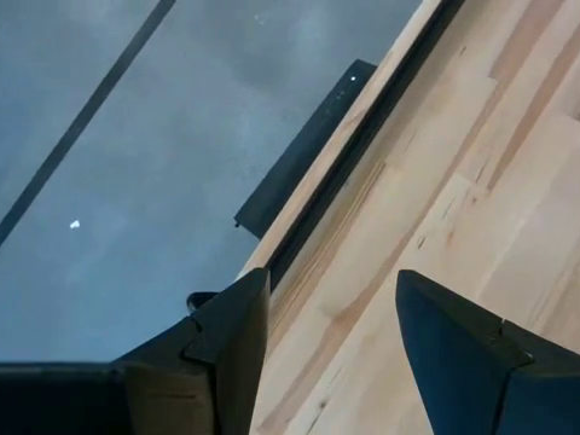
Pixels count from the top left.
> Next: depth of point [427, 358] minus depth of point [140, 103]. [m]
-1.53 meters
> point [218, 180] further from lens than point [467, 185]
yes
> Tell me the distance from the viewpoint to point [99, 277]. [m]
1.50 meters
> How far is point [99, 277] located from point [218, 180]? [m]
0.58 meters
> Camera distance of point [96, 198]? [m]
1.57 meters
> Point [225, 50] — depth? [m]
1.57 meters
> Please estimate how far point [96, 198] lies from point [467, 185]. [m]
1.50 meters
